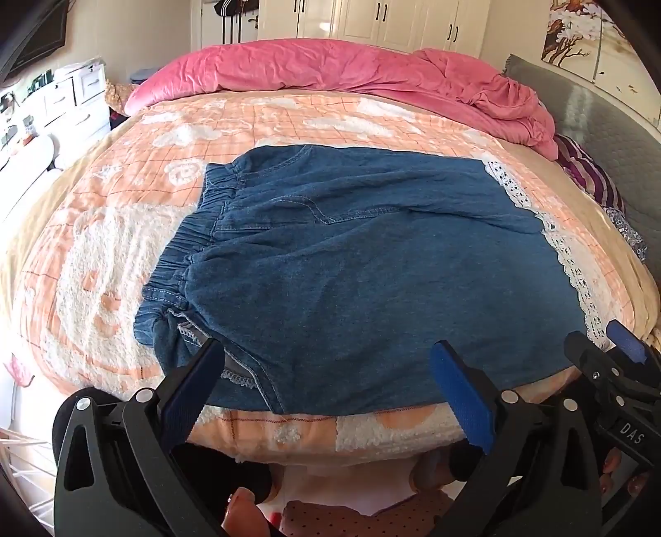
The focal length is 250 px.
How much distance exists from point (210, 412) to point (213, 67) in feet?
3.007

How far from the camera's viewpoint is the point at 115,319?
15.6 centimetres

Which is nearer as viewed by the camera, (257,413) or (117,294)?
(257,413)

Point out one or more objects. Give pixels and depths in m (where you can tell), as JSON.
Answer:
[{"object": "denim pants", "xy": [364, 256], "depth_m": 0.205}, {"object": "bed", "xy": [103, 264]}, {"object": "pink duvet", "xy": [330, 70], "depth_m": 0.642}, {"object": "gathered elastic waistband", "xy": [193, 235], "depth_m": 0.185}]

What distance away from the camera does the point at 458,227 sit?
9.90 inches

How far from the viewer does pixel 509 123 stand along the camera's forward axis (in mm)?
658

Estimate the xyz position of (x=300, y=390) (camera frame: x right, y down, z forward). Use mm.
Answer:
(-16, 68, 136)

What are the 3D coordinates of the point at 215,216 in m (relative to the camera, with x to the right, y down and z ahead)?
(-0.098, -0.049, 0.201)

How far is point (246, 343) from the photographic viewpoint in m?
0.138

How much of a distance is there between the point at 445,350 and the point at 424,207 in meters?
0.196

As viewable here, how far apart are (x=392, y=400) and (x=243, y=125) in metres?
0.483

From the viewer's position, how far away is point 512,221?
0.904 ft

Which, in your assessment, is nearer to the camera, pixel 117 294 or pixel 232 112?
pixel 117 294

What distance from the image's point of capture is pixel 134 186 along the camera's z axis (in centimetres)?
26.4

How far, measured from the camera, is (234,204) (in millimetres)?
210

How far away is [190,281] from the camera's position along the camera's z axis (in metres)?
0.151

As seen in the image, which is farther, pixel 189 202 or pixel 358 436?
pixel 189 202

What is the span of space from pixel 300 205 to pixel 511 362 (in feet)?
0.761
